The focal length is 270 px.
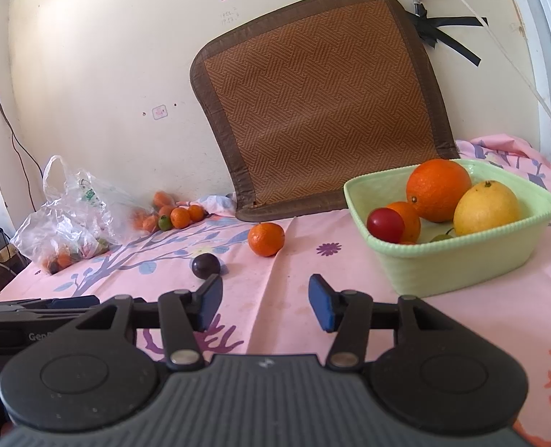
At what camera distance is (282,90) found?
0.392 meters

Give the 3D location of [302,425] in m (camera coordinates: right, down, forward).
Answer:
(0.005, 0.038, 0.040)

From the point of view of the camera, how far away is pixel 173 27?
377mm

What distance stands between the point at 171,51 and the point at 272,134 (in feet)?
0.842

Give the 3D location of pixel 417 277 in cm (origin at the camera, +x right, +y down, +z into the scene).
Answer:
(9.1, 3.4, 15.3)

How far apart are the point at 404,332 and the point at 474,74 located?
488mm

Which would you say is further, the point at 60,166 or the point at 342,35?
the point at 60,166

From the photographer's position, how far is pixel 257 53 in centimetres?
36.8

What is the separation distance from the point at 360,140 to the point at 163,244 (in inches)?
13.78

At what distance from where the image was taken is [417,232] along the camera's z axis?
0.208 m

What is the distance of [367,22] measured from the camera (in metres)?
0.309

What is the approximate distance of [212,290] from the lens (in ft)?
0.352

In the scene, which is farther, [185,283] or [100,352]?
[185,283]

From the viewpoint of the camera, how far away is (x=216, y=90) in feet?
1.350

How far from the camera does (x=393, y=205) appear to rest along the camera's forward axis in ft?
0.687

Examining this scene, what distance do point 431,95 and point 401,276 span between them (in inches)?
13.15

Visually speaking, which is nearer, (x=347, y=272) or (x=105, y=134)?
(x=347, y=272)
